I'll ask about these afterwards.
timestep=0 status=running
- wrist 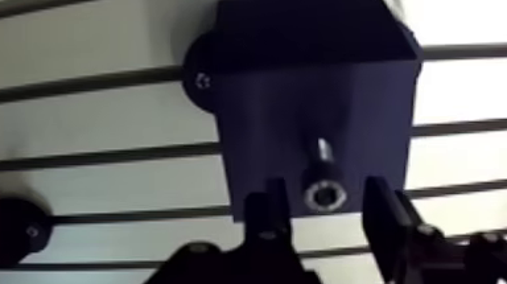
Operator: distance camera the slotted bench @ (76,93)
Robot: ~259 mm
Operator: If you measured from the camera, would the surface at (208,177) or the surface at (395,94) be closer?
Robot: the surface at (395,94)
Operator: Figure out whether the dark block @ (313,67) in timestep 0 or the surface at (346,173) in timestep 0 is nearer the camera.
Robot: the dark block @ (313,67) in timestep 0
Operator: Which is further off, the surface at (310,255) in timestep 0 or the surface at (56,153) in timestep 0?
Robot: the surface at (310,255) in timestep 0
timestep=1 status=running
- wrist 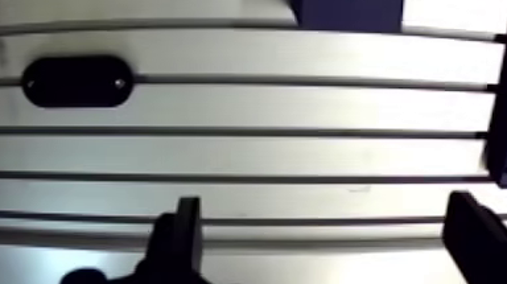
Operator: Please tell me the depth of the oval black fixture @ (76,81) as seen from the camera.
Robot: ~415 mm
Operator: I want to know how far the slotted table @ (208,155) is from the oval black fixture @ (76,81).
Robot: ~139 mm
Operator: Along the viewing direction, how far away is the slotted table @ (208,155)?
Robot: ~471 mm
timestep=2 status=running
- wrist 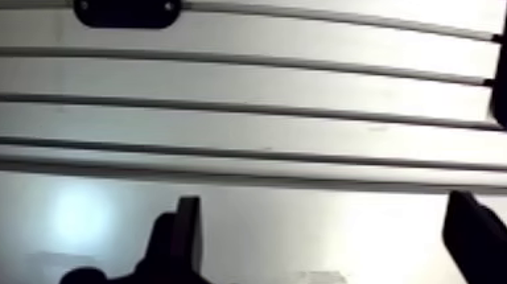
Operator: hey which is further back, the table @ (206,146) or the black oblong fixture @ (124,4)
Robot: the table
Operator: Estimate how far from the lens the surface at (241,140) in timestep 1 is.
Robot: ~465 mm
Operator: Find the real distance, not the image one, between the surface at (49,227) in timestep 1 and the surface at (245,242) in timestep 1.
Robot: ~209 mm
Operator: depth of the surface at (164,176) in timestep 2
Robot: ~531 mm
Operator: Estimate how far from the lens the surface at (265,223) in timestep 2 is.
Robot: ~554 mm
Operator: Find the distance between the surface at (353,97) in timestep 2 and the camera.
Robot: ~513 mm
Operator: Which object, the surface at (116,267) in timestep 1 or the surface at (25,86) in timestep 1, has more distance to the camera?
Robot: the surface at (116,267) in timestep 1
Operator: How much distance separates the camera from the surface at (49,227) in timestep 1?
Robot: ~505 mm
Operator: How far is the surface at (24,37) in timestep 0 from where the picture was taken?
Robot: ~236 mm
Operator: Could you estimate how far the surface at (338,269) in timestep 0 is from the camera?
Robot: ~354 mm
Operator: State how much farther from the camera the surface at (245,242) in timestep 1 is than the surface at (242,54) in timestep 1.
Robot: ~89 mm
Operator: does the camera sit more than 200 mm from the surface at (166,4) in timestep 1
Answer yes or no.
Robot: yes
